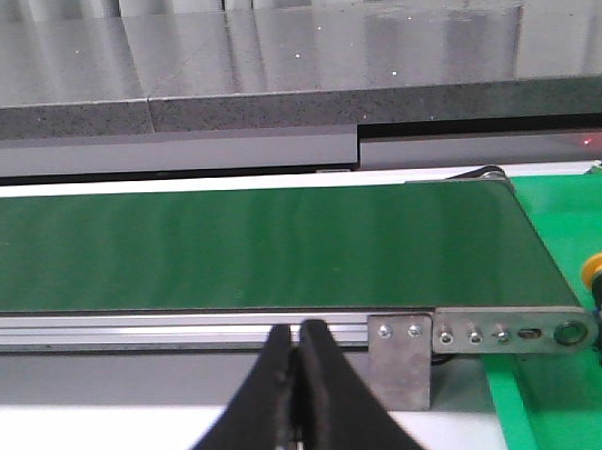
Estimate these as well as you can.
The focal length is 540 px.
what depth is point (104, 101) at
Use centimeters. about 56.8 cm
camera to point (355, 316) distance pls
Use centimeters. about 28.2 cm
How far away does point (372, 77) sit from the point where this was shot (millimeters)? about 577 mm
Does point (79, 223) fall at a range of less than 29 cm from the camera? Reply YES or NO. NO
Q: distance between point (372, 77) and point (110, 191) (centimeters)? about 30.7 cm
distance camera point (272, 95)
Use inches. about 21.7 in
